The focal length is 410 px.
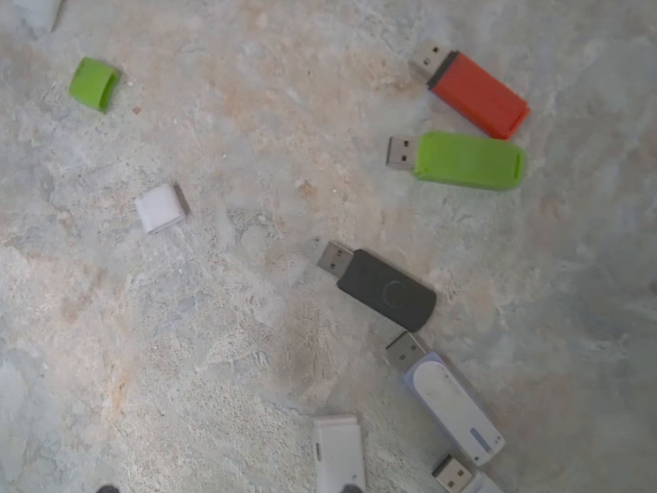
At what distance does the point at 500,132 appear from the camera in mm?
206

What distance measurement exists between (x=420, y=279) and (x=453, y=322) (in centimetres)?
2.3

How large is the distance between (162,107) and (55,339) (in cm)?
11.7

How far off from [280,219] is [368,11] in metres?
0.100

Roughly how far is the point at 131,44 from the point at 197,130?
0.171 ft

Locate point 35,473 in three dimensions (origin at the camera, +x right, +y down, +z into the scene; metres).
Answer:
(-0.138, 0.101, 0.162)

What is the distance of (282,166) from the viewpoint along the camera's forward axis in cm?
19.6

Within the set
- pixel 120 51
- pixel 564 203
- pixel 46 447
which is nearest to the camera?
pixel 46 447

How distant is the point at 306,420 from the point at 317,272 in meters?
0.064

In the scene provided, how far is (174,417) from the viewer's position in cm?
17.7

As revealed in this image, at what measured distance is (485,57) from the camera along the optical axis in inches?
8.51

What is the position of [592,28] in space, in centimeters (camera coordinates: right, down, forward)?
(11.3, -9.1, 22.5)

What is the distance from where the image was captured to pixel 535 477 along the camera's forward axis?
0.207 metres

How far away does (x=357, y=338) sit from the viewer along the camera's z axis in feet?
0.644

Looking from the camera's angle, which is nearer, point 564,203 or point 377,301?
point 377,301

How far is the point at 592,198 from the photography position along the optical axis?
220 mm

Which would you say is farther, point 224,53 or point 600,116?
point 600,116

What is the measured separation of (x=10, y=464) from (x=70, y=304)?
0.078 meters

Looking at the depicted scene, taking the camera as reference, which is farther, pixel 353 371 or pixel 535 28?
pixel 535 28

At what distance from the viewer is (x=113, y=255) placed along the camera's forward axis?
17.7cm

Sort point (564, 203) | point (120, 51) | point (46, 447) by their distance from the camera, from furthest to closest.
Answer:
point (564, 203) → point (120, 51) → point (46, 447)

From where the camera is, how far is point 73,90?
0.173 meters

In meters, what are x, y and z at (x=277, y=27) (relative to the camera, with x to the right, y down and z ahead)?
(-0.026, -0.097, 0.200)
